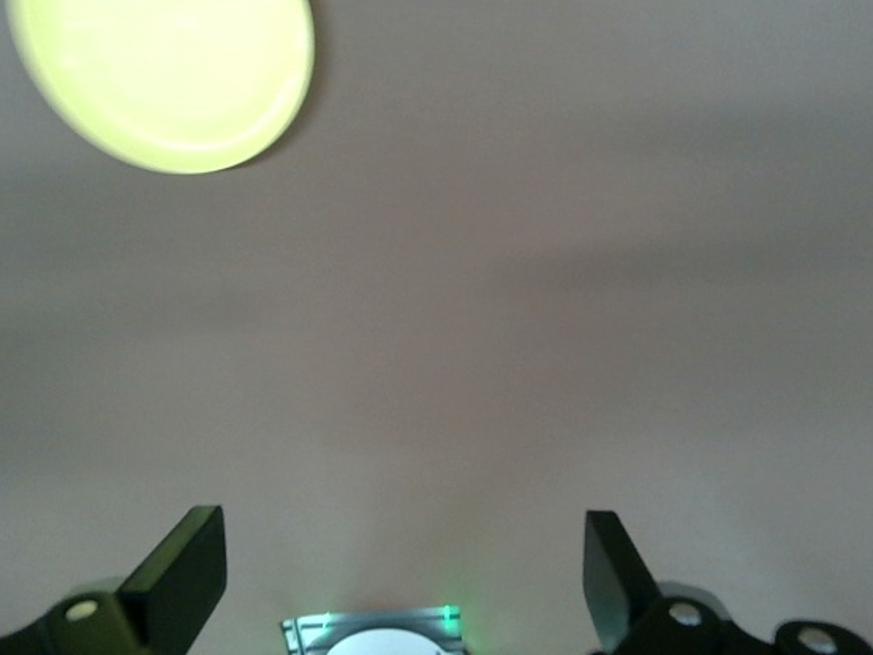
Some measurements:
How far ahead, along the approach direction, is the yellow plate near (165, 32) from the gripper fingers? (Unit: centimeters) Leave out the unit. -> 27.1
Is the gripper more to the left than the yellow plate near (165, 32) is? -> No.
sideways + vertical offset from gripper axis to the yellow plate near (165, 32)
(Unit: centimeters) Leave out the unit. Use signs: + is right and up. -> -17.8, 21.1
